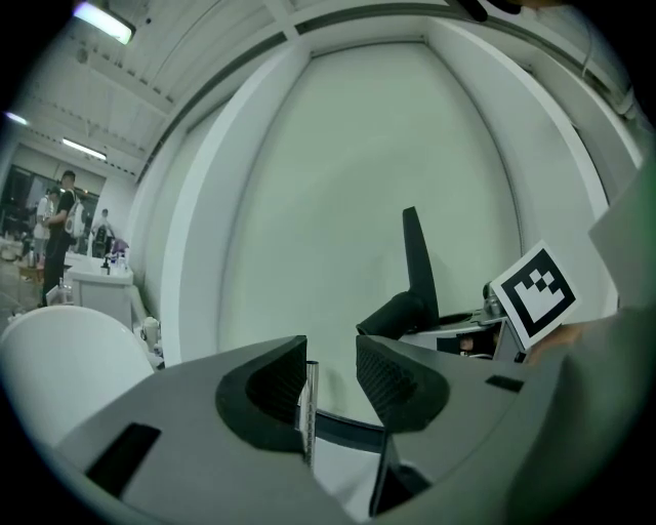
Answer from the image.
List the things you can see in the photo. There are two gripper jaws with dark pads, a black-and-white square marker, a black angled object, a white rounded chair-like object, people in the background and ceiling lights.
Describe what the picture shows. A wide-angle view from a gripper shows its two jaws facing a pale panel with white sides, while people stand in a bright room off to the left.
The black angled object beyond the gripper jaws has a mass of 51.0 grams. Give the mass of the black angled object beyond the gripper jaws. The black angled object has a mass of 51.0 grams.
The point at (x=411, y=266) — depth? 7.0in
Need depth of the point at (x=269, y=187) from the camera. 20.5in
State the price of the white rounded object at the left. Can't tell from the photo.
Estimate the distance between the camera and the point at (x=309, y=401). 8.9in
